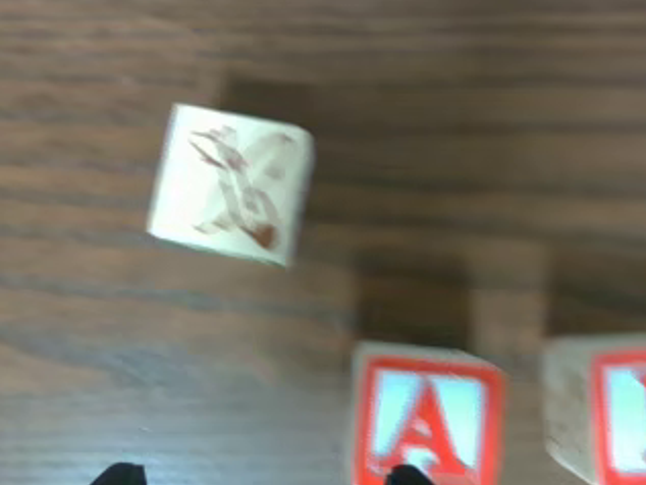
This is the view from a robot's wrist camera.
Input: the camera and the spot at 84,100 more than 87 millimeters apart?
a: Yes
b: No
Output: a
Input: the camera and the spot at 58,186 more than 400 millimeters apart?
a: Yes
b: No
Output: b
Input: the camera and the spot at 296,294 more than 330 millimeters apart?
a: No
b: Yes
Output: a
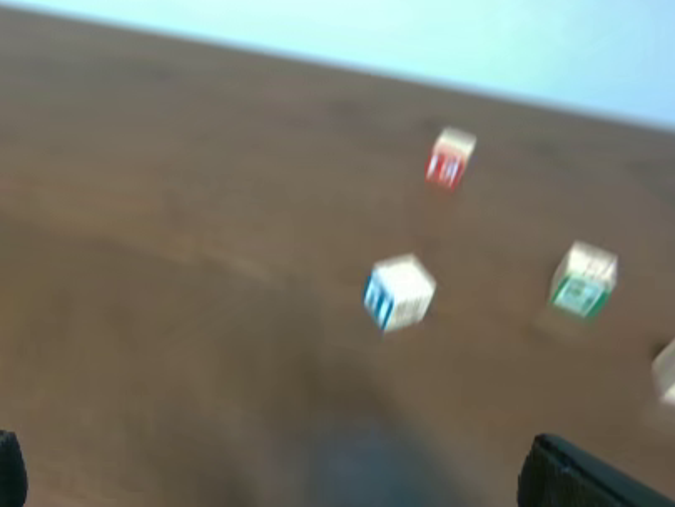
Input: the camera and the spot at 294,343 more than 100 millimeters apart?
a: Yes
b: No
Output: a
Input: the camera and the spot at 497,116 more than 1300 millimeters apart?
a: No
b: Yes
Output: a
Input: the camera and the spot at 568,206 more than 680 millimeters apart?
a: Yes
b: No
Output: b
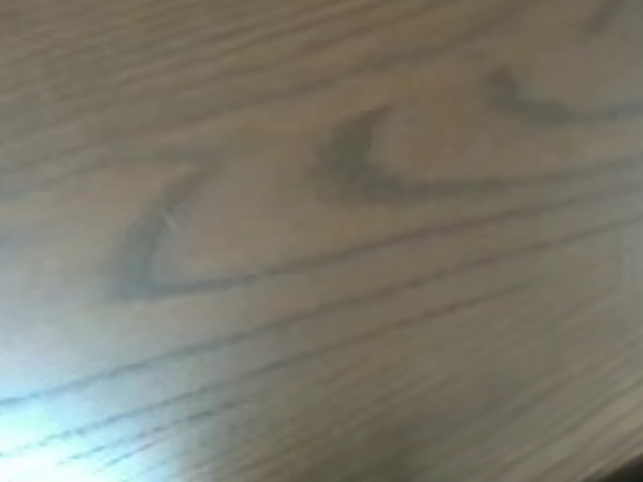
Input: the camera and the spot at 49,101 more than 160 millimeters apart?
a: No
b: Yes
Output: b
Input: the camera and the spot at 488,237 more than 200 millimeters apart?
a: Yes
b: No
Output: a
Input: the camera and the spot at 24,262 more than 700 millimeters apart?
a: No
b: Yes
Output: a
